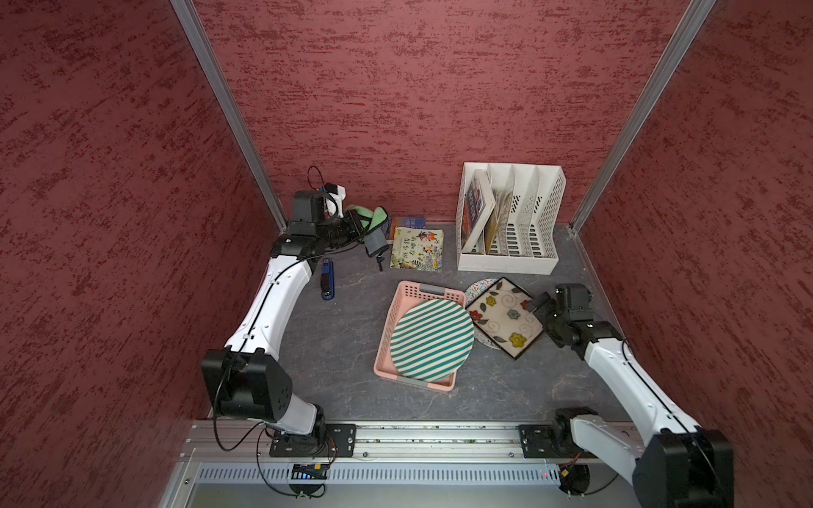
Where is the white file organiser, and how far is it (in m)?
(509, 218), 1.053 m
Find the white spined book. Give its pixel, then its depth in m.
(480, 203), 0.955 m
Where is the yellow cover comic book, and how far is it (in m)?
(498, 220), 0.920 m
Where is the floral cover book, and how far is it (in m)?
(414, 248), 1.129 m
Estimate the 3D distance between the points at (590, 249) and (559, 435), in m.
0.763
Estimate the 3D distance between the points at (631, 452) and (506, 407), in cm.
34.7
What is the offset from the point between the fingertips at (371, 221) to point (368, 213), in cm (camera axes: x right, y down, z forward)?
-0.8, -2.0, -0.7
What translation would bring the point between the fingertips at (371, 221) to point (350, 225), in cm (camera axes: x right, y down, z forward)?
-3.5, 1.9, -9.4
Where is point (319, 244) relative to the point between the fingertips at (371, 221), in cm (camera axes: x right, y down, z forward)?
-7.3, 6.3, -20.1
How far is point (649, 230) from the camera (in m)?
0.888
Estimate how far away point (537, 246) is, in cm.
116.0
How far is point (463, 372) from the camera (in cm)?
86.6
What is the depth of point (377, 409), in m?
0.804
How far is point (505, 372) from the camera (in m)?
0.870
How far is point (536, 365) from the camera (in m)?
0.881
